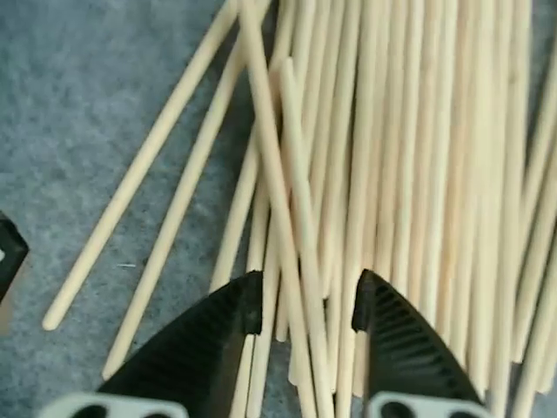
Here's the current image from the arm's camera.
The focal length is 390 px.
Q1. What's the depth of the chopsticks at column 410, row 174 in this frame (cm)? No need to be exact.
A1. 13cm

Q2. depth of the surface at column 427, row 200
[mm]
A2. 132mm

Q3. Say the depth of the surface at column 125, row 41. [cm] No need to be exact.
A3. 13cm

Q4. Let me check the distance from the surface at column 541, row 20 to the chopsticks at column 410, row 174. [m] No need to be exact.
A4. 0.07m

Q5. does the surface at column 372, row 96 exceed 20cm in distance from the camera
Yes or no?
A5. no

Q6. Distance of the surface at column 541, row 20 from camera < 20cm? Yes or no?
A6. yes

